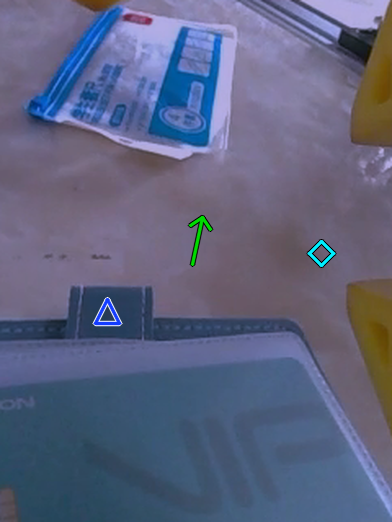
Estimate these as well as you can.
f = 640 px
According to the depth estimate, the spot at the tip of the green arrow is 22.8 cm from the camera.
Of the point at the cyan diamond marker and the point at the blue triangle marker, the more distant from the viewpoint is the point at the cyan diamond marker.
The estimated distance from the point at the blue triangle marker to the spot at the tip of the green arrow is 7.7 cm.
